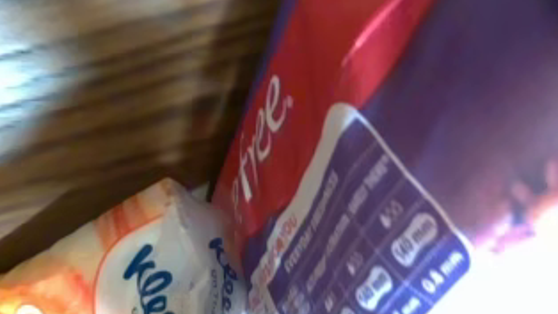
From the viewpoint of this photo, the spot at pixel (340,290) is 2.9 in away.
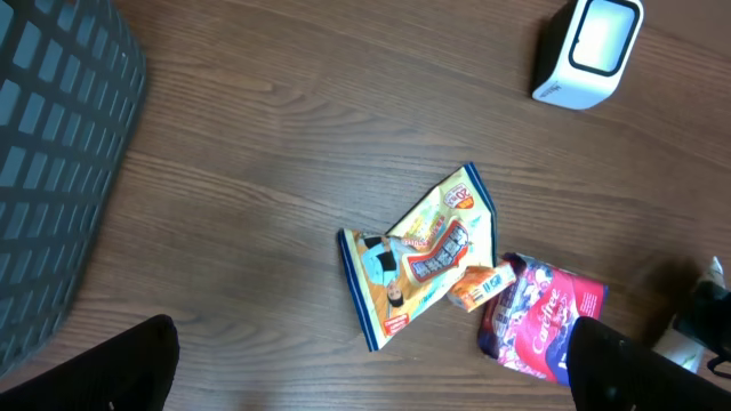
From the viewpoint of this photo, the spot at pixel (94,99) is 12.5 in away.
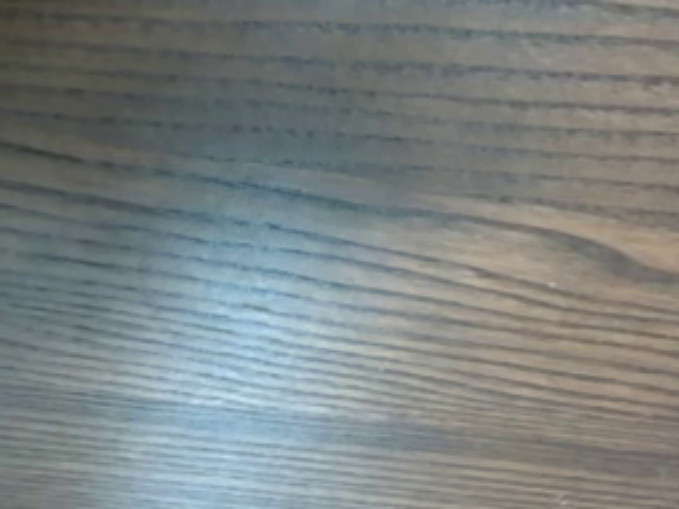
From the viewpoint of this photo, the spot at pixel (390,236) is 7.2 in away.
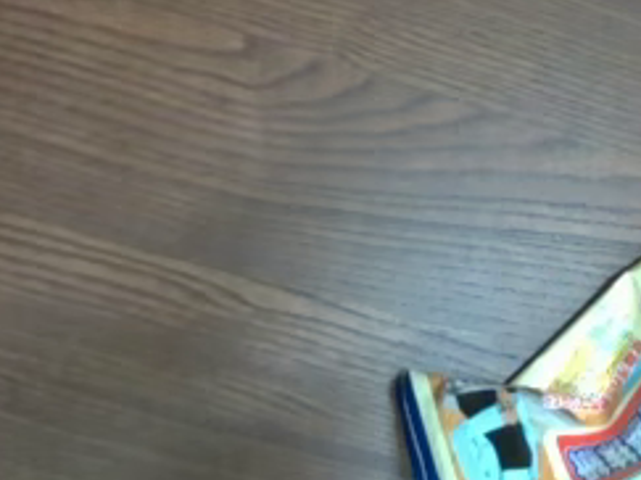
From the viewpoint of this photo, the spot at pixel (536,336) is 17.7 in away.
